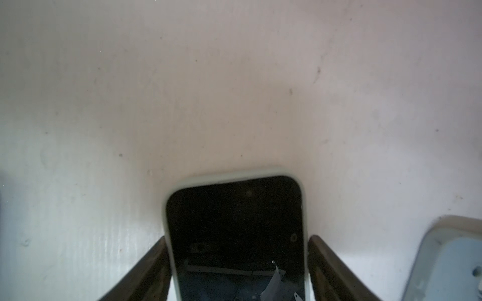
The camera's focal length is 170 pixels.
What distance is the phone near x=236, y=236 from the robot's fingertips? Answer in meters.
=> roughly 0.011 m
